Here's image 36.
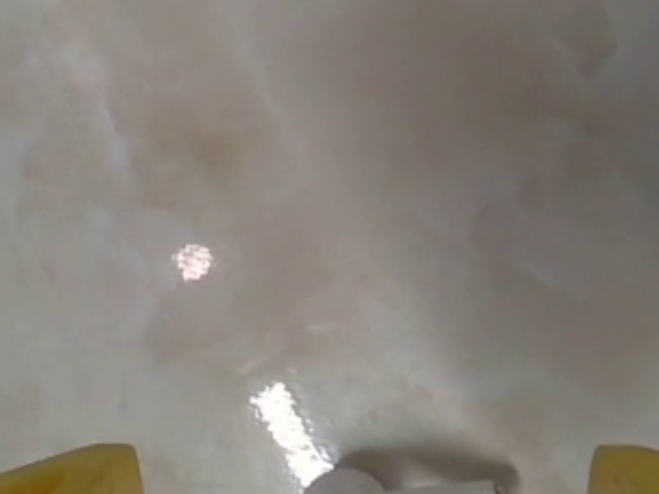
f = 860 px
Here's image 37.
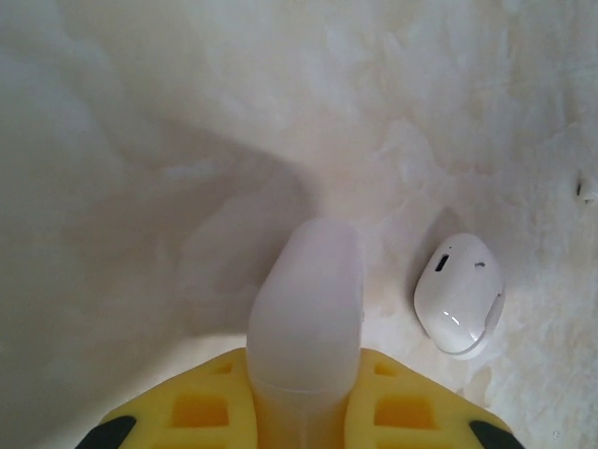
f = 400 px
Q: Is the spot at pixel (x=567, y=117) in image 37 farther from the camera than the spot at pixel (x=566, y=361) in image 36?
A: yes
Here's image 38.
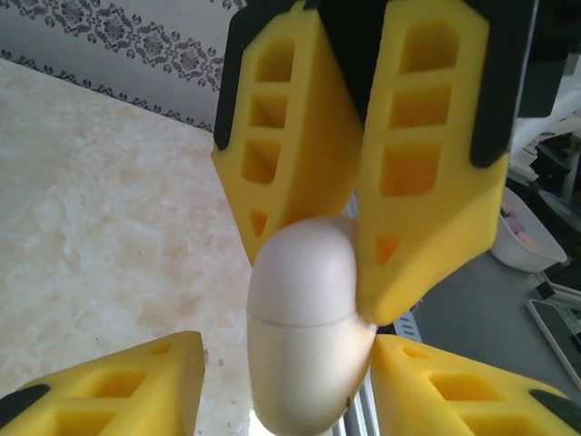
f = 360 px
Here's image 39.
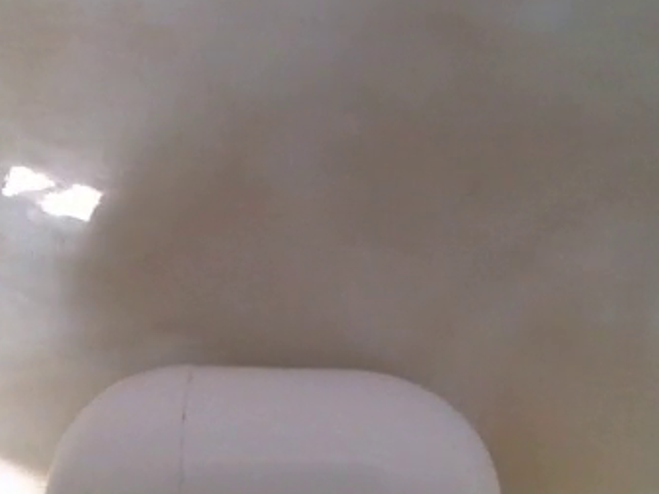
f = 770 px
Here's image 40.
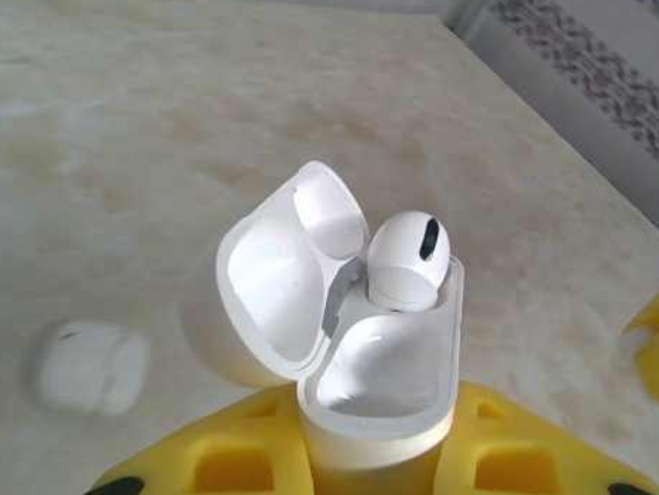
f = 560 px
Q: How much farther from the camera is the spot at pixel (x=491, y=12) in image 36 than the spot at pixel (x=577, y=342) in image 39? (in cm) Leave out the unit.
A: 5.2
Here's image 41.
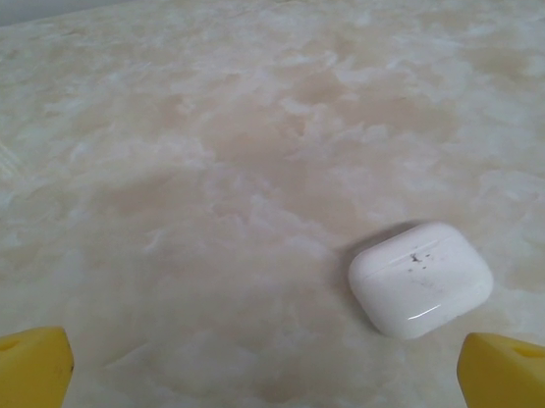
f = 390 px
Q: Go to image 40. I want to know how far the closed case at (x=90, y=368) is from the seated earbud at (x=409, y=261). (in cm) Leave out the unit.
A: 21.8
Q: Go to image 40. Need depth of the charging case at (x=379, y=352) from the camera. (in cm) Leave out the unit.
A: 8.6
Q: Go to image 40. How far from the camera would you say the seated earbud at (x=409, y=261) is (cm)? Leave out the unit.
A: 9.6
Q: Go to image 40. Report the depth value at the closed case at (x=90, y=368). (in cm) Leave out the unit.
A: 26.8
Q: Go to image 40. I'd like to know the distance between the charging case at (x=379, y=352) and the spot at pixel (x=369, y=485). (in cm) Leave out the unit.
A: 2.0
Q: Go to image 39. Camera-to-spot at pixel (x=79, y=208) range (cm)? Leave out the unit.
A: 8.0
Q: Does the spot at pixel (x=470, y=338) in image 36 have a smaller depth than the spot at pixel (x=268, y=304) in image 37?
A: no
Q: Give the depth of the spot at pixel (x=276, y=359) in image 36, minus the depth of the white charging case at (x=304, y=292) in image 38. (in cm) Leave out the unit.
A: 8.6
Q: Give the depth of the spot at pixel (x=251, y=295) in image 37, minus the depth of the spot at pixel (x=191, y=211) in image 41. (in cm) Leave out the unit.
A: -11.5
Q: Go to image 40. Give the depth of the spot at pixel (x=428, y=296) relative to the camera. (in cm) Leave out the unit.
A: 9.6
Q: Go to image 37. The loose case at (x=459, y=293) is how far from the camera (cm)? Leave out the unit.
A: 15.1
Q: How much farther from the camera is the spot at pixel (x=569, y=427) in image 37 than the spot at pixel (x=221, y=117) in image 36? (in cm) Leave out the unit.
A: 17.3
